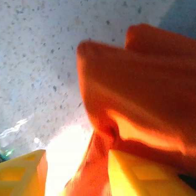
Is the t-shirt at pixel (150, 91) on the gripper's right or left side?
right

